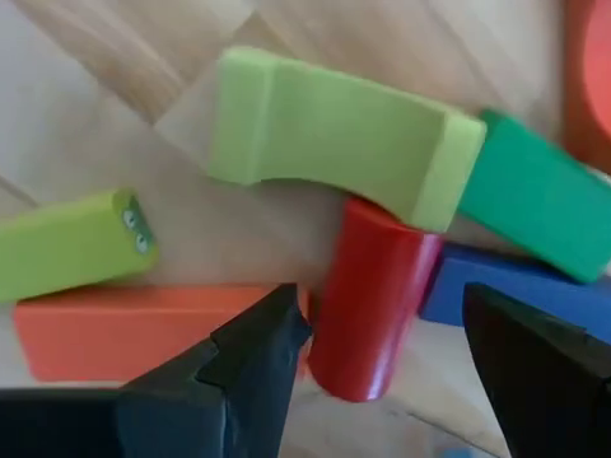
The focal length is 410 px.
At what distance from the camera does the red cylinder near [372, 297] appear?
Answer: 11.4 cm
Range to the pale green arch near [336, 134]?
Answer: 10.0 cm
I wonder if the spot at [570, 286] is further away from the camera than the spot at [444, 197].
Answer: yes
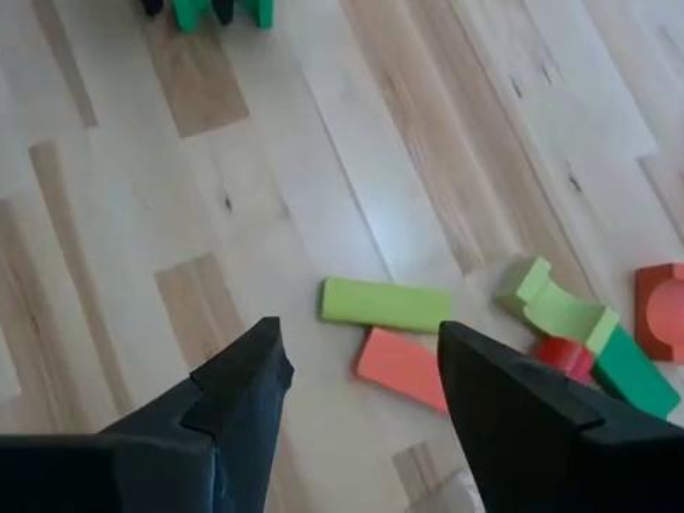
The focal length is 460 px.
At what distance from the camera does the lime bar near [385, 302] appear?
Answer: 27.0 cm
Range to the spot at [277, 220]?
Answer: 28.3 cm
